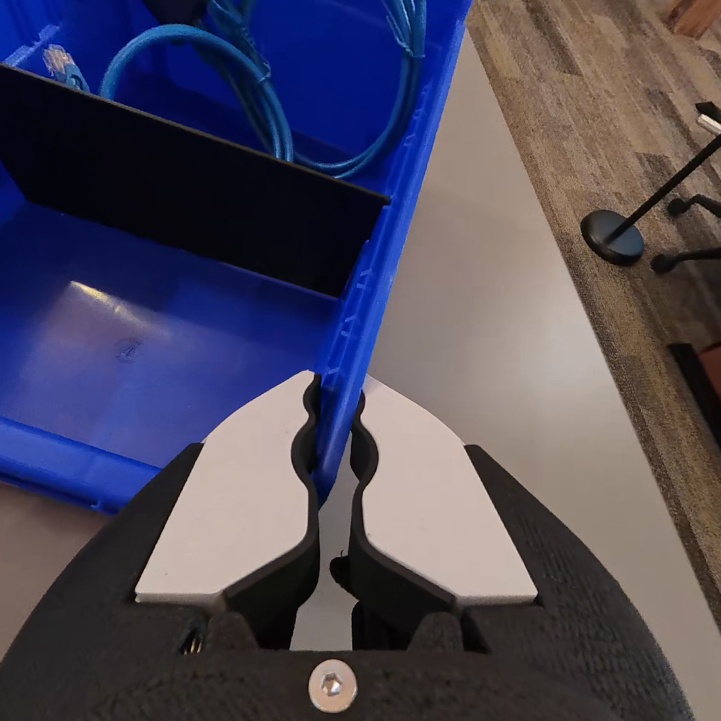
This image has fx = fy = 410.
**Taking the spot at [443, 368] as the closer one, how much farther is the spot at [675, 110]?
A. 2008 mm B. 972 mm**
A.

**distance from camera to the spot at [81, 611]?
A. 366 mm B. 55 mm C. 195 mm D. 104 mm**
B.

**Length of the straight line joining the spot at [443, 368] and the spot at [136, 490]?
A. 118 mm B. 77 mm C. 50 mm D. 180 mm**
D.

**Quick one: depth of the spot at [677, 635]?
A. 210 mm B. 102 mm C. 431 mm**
A.

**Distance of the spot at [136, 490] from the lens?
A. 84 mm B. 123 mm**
B.

